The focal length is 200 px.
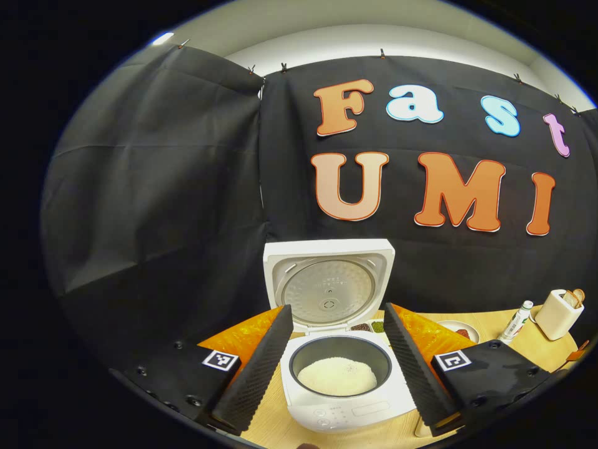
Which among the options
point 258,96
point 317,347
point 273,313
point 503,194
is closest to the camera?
point 273,313

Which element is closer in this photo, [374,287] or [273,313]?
[273,313]

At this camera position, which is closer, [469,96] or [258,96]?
[469,96]

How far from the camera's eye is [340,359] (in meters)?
0.404

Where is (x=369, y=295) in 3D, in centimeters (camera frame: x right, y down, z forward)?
(14.1, 16.9, 36.8)

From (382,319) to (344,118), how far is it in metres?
0.934

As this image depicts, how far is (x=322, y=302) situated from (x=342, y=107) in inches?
33.40

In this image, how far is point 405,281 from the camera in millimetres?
708

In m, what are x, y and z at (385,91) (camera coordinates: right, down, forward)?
(0.332, -0.652, 0.611)

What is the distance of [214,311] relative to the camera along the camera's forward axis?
71.9 centimetres

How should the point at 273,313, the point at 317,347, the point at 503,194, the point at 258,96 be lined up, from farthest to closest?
the point at 258,96 > the point at 503,194 > the point at 317,347 > the point at 273,313

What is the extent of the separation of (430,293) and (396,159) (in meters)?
0.642

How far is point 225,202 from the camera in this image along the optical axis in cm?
79.4

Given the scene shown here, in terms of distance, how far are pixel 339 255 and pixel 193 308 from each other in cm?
66.0

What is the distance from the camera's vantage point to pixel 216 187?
750 millimetres

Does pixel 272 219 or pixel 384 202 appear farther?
pixel 272 219

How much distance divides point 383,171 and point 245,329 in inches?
29.13

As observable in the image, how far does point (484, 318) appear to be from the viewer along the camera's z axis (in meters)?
0.434

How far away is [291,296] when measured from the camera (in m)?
0.347

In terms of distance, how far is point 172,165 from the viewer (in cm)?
56.8

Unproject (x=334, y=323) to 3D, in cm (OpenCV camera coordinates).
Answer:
(7.0, 25.5, 39.4)

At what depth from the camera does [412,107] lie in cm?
57.2

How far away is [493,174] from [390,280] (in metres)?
0.661
